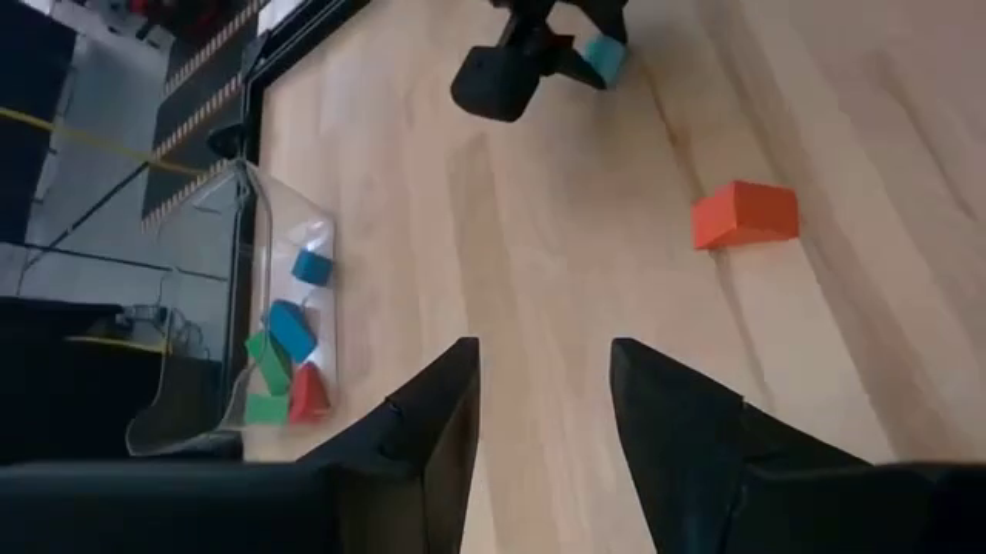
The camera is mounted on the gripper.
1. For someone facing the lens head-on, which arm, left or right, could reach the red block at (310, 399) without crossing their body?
right
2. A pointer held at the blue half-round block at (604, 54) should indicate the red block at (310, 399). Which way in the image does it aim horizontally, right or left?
left
